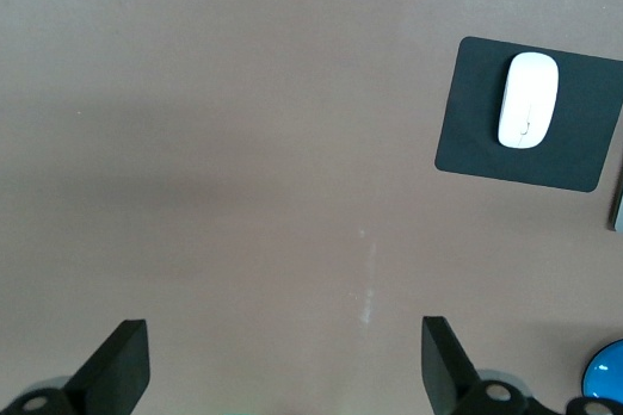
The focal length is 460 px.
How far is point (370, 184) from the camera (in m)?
0.578
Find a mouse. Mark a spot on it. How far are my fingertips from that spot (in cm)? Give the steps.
Where the fingertips would meet: pixel (287, 326), depth ≈ 16.4 cm
Mouse: pixel (529, 101), depth ≈ 52.5 cm
Ahead = object depth − fingertip depth = 52.5 − 16.4 = 36.1 cm
Right of the fingertips ≈ 25.3 cm
Down from the fingertips ≈ -11.9 cm
Straight-line distance = √(ahead² + right² + down²) = √(36.1² + 25.3² + (-11.9)²) = 45.7 cm
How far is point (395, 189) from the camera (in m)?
0.579
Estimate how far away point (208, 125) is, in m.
0.561
